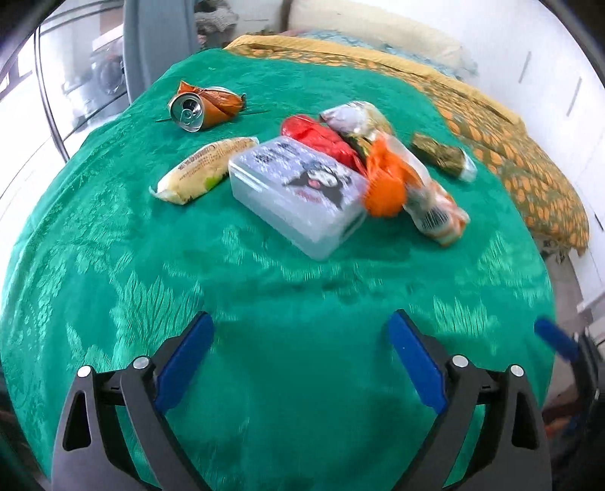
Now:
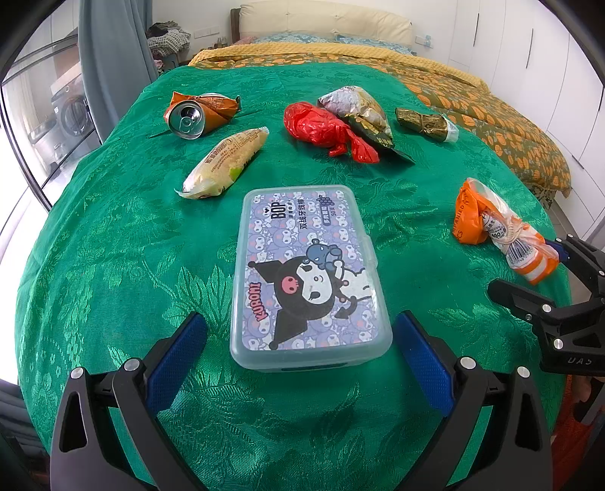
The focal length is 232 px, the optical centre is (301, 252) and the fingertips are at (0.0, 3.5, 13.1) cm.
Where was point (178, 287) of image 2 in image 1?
[126, 288]
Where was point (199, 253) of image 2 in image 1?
[149, 260]
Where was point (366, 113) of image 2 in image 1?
[371, 136]
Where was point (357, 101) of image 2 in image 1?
[363, 121]
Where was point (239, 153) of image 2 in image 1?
[220, 162]
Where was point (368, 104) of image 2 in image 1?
[376, 125]
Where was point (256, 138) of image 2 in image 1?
[244, 148]
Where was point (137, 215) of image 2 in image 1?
[117, 206]
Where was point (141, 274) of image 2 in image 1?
[103, 266]
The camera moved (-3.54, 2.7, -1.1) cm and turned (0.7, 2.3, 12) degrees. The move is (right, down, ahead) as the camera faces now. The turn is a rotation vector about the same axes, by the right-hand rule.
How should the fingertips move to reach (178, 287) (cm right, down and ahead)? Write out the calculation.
Same point in image 1: (126, 288)
Lens distortion: too large to triangulate
Estimated depth ≈ 12.0 cm
Right of the camera ≈ -7.2 cm
Down from the camera ≈ 2.0 cm
Offset = (right, down, depth) − fingertips = (-7.2, 2.0, 12.0) − (0.0, 3.5, 13.1) = (-7.2, -1.5, -1.1) cm
Between the fingers? no
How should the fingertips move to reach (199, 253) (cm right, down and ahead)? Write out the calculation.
Same point in image 1: (149, 260)
Lens distortion: too large to triangulate
Estimated depth ≈ 13.5 cm
Right of the camera ≈ -6.4 cm
Down from the camera ≈ 0.0 cm
Offset = (right, down, depth) − fingertips = (-6.4, 0.0, 13.5) − (0.0, 3.5, 13.1) = (-6.4, -3.5, 0.4) cm
Between the fingers? no
